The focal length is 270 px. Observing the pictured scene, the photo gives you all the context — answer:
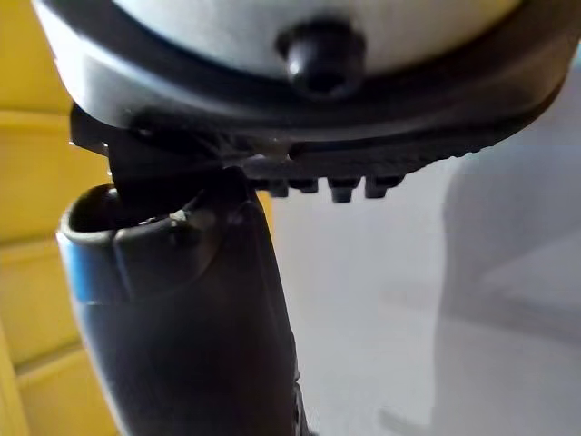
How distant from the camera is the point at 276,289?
0.243 feet

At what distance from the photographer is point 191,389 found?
6.3 cm

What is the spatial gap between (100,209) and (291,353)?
62 millimetres

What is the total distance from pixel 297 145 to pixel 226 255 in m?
0.033

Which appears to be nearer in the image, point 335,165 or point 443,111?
point 443,111

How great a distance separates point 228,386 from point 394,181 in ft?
0.261

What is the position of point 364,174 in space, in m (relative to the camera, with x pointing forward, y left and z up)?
(0.079, -0.020, 0.014)

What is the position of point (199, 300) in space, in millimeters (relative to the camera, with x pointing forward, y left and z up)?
(59, 21, -17)

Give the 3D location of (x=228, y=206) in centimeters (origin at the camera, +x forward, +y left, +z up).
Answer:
(6.4, 1.6, 0.4)

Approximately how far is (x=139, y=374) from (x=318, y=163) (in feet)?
0.218

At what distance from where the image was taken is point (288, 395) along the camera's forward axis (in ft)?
0.258

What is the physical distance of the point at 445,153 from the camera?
0.228 ft

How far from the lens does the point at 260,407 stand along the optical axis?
7.2cm

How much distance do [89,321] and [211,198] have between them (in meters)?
0.036

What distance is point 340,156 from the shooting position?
0.074m

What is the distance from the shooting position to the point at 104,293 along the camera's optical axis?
5.6 cm

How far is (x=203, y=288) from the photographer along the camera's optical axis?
5.9 centimetres

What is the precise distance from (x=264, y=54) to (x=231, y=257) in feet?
0.136

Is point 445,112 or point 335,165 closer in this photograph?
point 445,112

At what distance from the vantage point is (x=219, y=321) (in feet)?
0.203

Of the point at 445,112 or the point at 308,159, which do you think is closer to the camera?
the point at 445,112
